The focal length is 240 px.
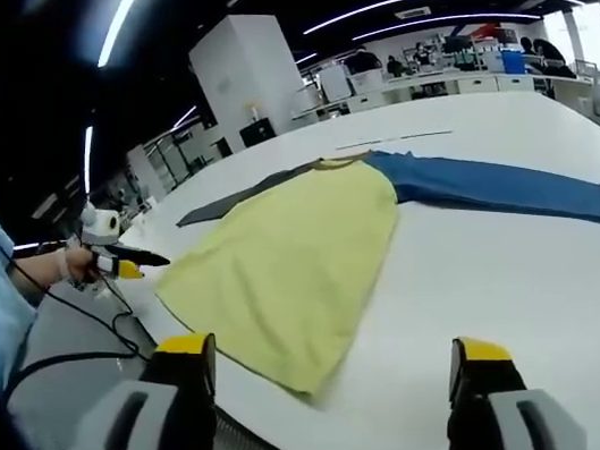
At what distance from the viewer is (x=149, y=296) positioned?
0.352m

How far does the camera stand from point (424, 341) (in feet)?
0.419

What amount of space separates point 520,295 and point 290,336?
17.9 centimetres

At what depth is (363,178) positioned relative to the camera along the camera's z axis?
1.186 feet

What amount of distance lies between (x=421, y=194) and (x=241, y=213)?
33.1 cm

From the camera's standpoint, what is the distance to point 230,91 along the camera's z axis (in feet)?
8.741

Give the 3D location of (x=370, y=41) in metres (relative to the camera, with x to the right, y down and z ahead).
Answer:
(1.587, -4.625, 4.490)

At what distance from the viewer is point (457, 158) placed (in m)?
0.308

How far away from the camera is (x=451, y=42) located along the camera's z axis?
302.6 centimetres

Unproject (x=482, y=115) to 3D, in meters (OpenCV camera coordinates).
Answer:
(0.467, -0.295, 0.441)

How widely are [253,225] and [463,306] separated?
1.067 ft

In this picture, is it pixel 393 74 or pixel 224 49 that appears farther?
pixel 393 74

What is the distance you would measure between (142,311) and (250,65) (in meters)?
2.813

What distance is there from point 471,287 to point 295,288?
0.154 meters

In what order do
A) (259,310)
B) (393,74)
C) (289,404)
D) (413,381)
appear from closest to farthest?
1. (413,381)
2. (289,404)
3. (259,310)
4. (393,74)

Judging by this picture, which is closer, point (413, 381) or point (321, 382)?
point (413, 381)

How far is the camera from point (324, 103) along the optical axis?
7.507 feet

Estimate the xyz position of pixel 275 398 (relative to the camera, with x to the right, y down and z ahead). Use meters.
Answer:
(-0.022, 0.122, 0.137)

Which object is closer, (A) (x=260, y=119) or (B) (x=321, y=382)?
(B) (x=321, y=382)

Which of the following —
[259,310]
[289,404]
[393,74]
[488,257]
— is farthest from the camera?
[393,74]

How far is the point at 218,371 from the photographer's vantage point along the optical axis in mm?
175

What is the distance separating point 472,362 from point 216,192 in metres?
0.810

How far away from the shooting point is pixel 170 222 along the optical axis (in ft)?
2.408
